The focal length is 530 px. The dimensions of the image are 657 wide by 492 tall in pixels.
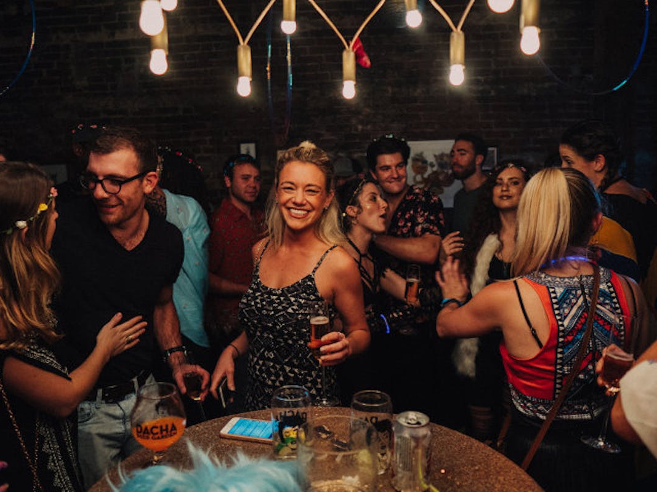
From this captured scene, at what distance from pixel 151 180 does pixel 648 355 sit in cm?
197

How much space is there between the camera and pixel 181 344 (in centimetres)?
247

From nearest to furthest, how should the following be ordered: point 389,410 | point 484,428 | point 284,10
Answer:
point 389,410 → point 284,10 → point 484,428

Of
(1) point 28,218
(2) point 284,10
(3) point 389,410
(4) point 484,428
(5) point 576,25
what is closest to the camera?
(3) point 389,410

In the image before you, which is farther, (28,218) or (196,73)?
(196,73)

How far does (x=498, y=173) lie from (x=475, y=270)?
602 mm

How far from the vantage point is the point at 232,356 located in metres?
2.28

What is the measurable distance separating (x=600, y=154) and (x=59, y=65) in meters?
5.59

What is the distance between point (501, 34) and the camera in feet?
18.1

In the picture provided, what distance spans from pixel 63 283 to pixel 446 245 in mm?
1943

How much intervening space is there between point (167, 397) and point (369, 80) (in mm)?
4874

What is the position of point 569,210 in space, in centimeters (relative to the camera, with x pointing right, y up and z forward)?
(83, 12, 181)

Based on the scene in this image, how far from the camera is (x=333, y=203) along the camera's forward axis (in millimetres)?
2441

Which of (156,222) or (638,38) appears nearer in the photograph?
(156,222)

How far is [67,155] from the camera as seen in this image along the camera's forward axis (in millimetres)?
5945

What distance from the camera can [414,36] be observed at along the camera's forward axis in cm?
561

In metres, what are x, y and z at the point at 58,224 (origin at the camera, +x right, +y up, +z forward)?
(-1.10, 0.09, 2.18)

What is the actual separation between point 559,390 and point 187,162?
3.53 meters

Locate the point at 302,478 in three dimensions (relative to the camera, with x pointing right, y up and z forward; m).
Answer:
(-0.05, -0.48, 1.10)

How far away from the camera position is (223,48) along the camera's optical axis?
5769mm

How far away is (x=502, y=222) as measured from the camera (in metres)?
3.06

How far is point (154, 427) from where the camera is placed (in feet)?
4.41

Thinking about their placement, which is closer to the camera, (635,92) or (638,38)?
(638,38)
